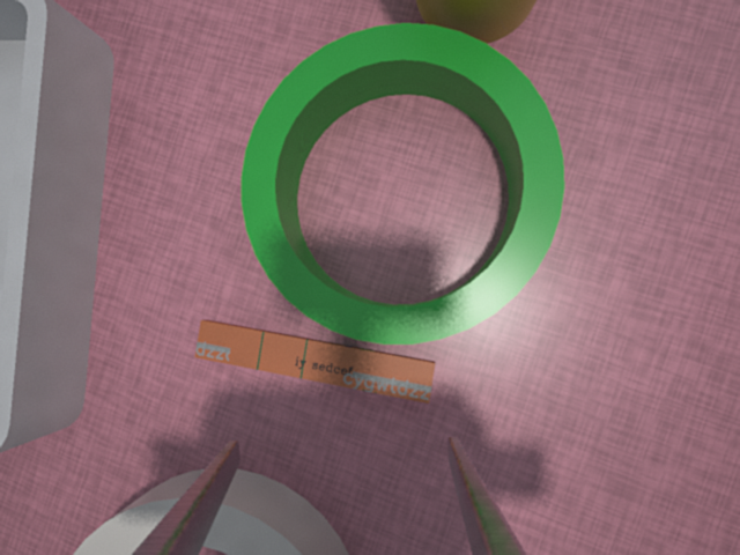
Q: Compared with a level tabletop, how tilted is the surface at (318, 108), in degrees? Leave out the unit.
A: 90
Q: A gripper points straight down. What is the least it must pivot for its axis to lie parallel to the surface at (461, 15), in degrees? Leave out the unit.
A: 6
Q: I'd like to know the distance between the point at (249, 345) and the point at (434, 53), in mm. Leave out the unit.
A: 115
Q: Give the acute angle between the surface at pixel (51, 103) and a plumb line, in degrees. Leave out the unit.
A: 0
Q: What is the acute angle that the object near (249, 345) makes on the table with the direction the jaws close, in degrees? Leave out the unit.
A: 11
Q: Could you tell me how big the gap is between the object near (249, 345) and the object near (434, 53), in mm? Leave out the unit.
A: 6
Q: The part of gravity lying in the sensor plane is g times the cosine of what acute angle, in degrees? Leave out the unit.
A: 82
